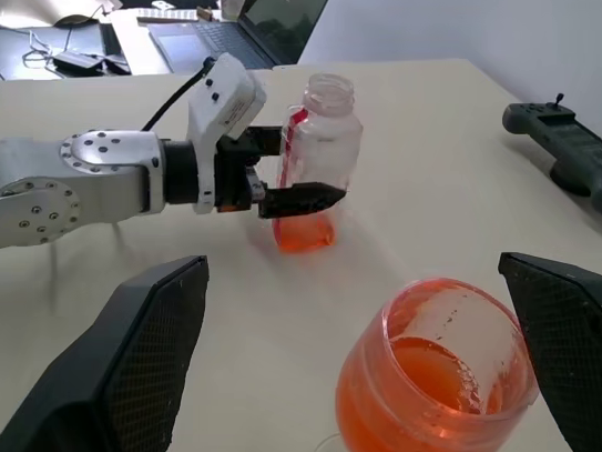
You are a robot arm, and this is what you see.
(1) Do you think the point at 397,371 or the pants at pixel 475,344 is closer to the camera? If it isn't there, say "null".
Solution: null
